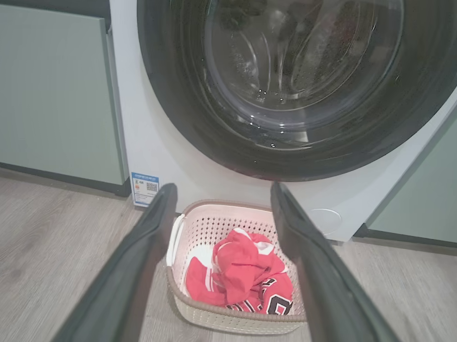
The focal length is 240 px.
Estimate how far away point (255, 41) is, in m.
0.408
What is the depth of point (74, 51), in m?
0.421
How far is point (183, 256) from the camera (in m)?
0.519
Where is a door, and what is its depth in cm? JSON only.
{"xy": [304, 71], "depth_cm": 42.6}
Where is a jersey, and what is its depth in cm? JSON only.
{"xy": [241, 274], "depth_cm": 43.3}
